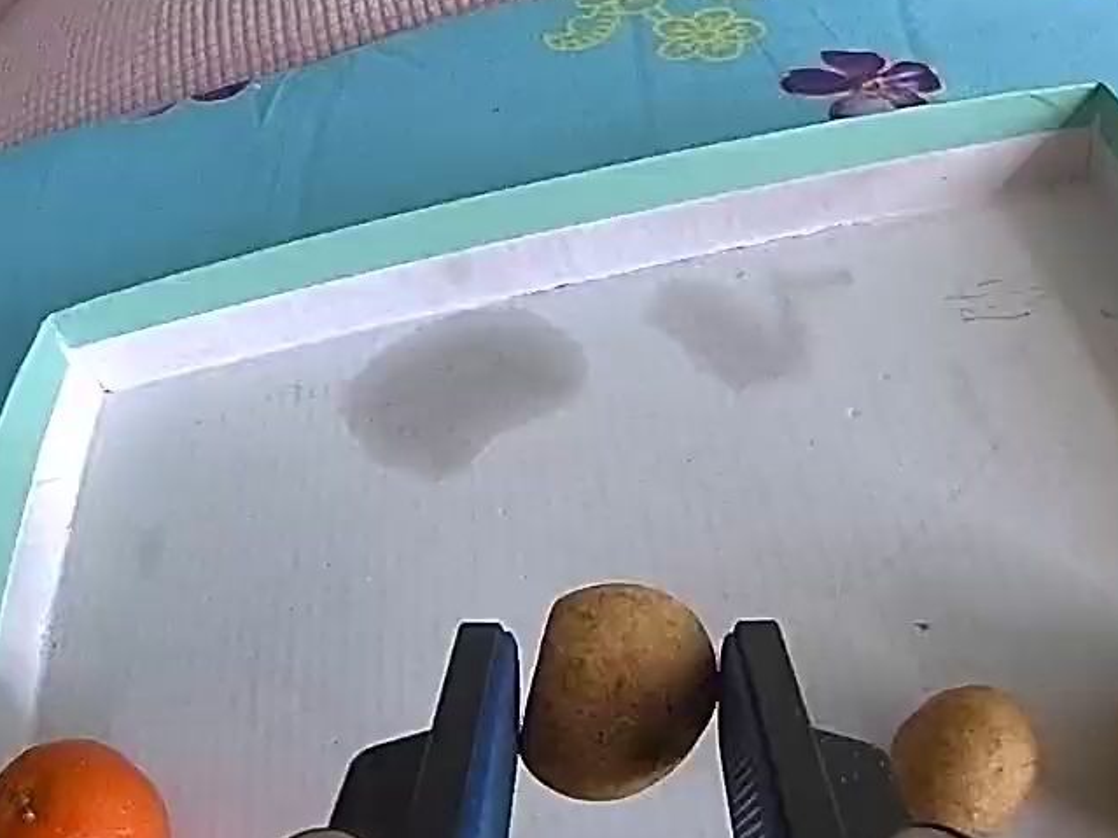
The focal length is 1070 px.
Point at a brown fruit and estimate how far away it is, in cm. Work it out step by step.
Location: (625, 672)
Opposite edges: (598, 800), (648, 587)
Apparent span = sqrt((648 - 598)^2 + (800 - 587)^2) = 219 px
Physical span ≈ 2.6 cm
Depth = focal length * physical span / apparent span = 1070 * 2.6 / 219 = 12.7 cm
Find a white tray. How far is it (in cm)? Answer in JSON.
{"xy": [936, 412], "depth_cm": 22.9}
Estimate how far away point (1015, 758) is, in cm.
15.5
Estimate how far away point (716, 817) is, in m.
0.180
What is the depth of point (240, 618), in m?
0.228
